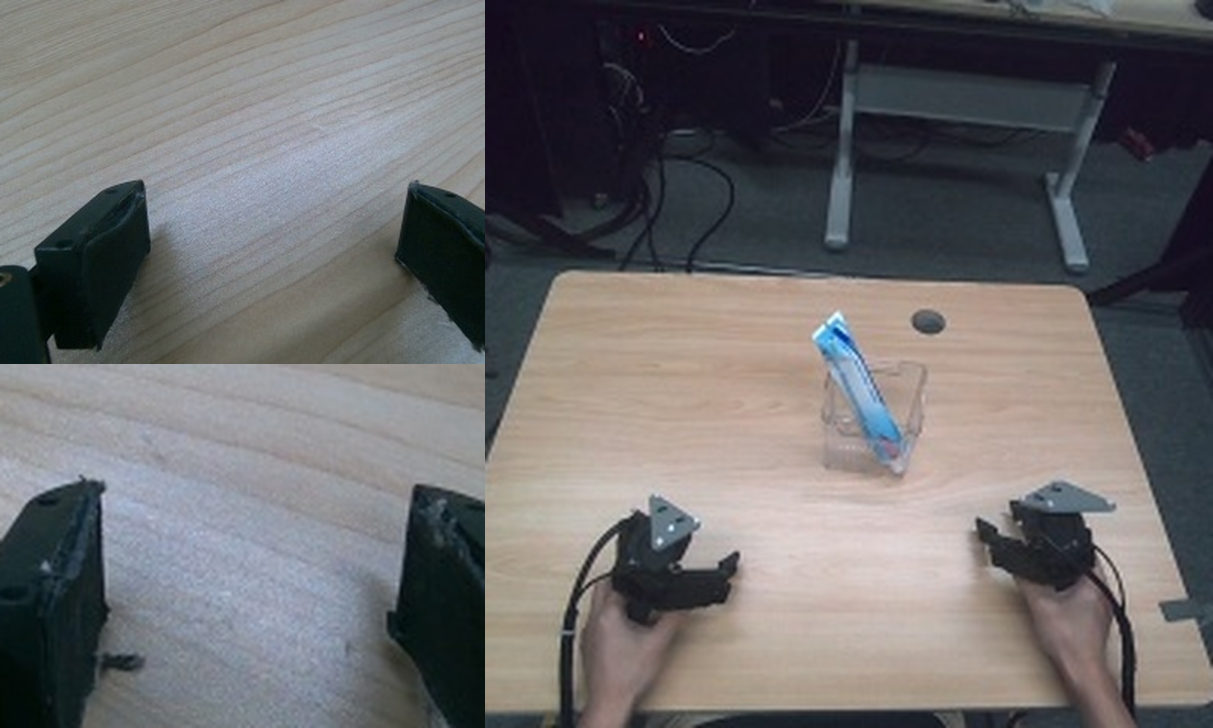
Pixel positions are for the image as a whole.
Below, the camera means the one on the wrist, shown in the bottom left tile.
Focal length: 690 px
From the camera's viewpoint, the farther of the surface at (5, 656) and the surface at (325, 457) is the surface at (325, 457).
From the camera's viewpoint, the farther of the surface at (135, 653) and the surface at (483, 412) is the surface at (483, 412).
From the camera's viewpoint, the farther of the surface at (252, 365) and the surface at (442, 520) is the surface at (252, 365).
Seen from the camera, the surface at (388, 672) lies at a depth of 10.7 centimeters.
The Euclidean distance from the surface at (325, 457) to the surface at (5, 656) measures 7.3 centimeters.
